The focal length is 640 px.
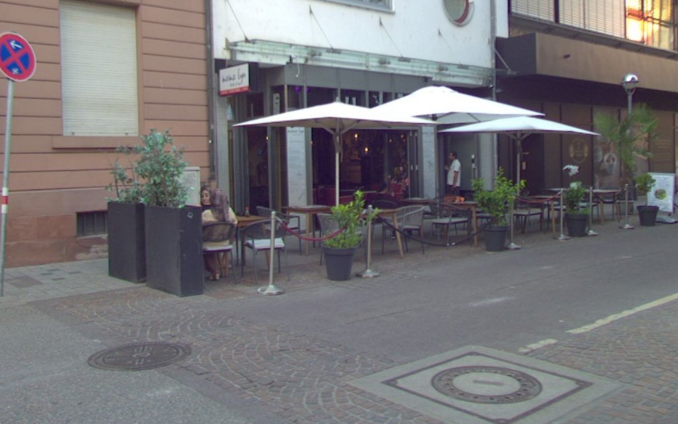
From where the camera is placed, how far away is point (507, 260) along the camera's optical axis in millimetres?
9933

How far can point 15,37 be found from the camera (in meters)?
9.39

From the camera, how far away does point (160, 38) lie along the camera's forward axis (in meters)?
10.8

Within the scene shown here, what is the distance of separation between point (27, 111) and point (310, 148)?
545cm

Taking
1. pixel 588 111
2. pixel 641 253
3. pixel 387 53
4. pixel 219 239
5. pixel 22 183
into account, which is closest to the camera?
pixel 219 239

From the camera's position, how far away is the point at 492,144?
675 inches

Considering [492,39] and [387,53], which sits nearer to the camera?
[387,53]

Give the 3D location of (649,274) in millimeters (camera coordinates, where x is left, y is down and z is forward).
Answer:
(-3954, 767, 8219)

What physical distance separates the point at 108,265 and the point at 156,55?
3.51m

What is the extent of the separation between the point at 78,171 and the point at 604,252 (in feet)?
28.1

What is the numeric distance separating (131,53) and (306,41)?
3.68 m

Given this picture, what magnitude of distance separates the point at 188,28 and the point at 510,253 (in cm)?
667

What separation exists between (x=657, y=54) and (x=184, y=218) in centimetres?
2234

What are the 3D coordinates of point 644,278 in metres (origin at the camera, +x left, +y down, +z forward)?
(-3.83, 0.80, 8.10)

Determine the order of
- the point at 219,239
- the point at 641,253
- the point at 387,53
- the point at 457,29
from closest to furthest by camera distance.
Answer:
1. the point at 219,239
2. the point at 641,253
3. the point at 387,53
4. the point at 457,29

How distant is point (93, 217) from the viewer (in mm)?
10466

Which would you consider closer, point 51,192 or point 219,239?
point 219,239

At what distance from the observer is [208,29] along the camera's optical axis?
36.9ft

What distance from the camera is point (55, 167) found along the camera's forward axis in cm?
985

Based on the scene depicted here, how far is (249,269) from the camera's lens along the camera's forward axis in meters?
9.33

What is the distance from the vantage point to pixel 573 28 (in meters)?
19.3

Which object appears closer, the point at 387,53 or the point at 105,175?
the point at 105,175

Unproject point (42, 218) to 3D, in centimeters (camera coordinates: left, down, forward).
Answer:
(447, 8, 973)
